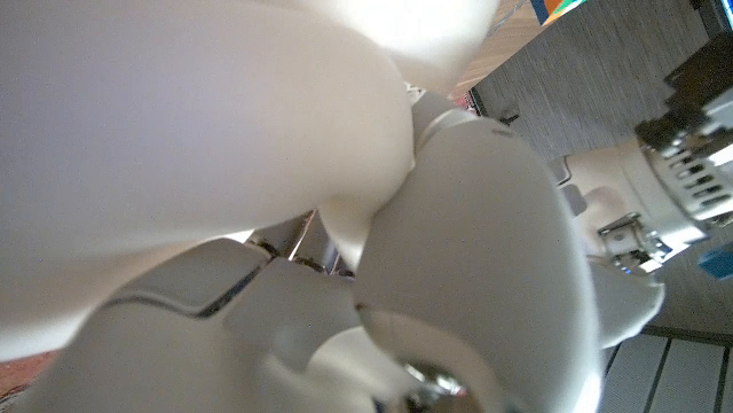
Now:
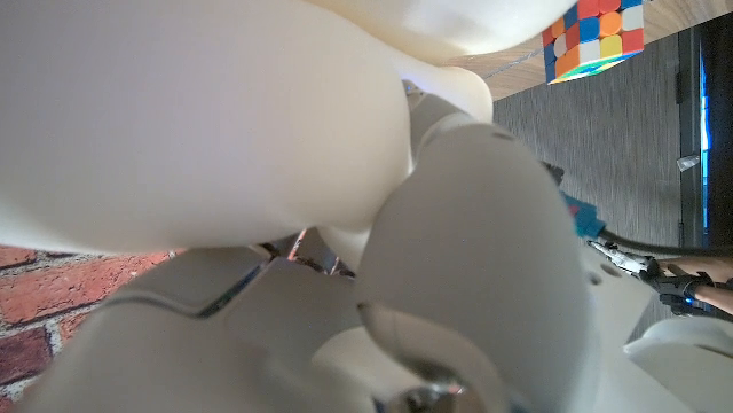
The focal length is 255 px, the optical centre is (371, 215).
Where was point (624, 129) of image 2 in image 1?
[642, 56]
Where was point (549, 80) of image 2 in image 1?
[542, 26]
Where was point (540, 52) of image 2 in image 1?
[525, 1]
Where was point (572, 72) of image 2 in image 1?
[561, 6]
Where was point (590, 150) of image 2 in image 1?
[610, 91]
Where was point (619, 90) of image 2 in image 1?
[623, 20]
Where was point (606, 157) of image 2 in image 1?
[631, 92]
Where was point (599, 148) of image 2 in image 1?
[620, 85]
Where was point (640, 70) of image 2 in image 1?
out of view
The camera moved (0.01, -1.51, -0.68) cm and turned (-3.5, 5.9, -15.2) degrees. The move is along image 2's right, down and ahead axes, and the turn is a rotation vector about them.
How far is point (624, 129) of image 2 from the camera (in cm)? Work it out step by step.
Match in image 1: (642, 56)
Lens distortion: small, but non-square pixels can throw off triangulation
Depth by eye: about 145.9 cm
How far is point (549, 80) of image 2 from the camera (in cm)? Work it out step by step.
Match in image 1: (542, 26)
Lens distortion: small, but non-square pixels can throw off triangulation
Depth by eye: about 29.2 cm
